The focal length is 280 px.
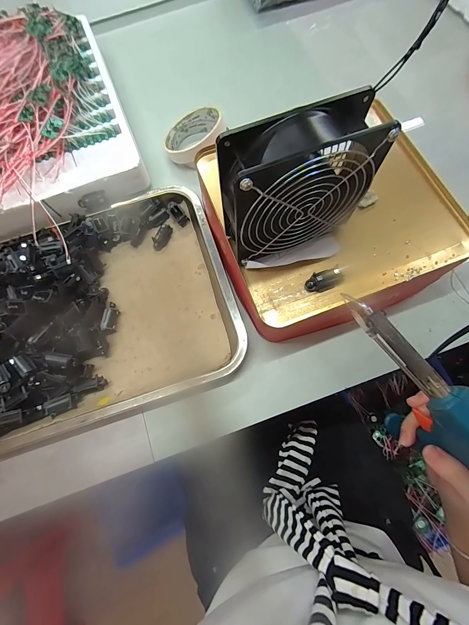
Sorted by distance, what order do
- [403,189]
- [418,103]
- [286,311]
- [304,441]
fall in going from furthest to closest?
[418,103] > [304,441] > [403,189] > [286,311]

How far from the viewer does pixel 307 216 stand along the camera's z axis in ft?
0.790

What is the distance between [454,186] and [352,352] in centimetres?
40.7

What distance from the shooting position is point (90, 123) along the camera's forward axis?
39.3 centimetres

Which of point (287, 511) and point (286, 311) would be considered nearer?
point (286, 311)

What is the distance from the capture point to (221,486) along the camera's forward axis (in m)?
0.420

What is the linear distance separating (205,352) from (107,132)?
1.099ft

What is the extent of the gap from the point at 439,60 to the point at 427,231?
1.473 ft

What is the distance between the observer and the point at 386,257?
0.929ft

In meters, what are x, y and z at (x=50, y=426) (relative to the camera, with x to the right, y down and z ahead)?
(-0.189, 0.118, 0.288)

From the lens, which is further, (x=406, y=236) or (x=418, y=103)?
(x=418, y=103)

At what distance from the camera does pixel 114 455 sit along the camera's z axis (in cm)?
29.9

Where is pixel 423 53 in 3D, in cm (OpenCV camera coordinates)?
(35.3, -48.6, 52.7)

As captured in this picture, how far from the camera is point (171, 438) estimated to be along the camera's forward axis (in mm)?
311

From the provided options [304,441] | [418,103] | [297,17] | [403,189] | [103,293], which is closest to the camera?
[403,189]

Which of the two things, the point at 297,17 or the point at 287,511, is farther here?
the point at 297,17

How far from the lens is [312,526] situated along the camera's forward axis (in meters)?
0.269

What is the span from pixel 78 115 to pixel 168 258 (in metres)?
0.241

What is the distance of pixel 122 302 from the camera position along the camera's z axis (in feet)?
1.137

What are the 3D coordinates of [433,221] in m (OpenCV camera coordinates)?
(0.207, -0.095, 0.294)

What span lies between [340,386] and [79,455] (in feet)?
0.975

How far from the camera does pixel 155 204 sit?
1.195 feet

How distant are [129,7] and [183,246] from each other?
1.624 ft
